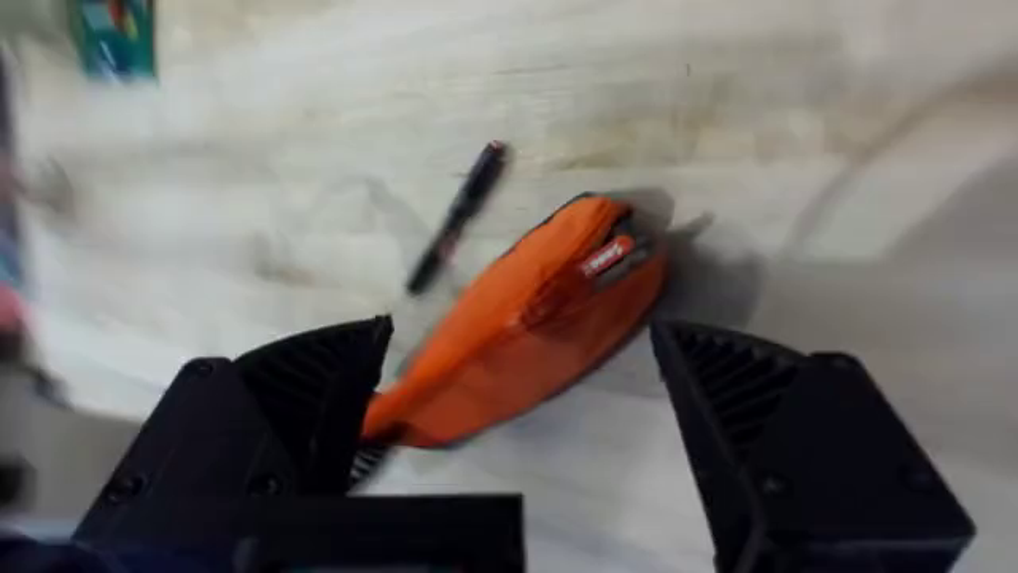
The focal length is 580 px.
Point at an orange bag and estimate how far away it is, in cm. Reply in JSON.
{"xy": [552, 304], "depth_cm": 27.6}
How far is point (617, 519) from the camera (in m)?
0.371
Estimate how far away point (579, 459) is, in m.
0.381
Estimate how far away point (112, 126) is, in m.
0.660
